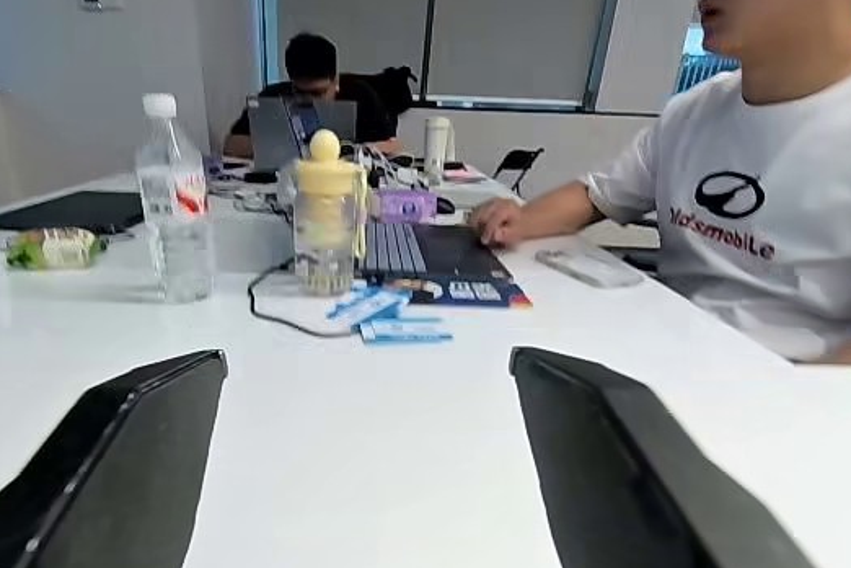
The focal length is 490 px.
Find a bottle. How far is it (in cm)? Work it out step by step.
Position in the image: (175, 203)
Endpoints: (159, 94), (188, 301)
Size in pixels = √((188 - 159)² + (301 - 94)²) = 209 px
Actual size ≈ 23.2 cm
Distance from the camera = focal length · actual size / size in pixels = 490 · 23.2 / 209 = 54.4 cm
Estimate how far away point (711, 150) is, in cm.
75.8
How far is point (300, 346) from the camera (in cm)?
51.8
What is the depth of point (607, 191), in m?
0.99
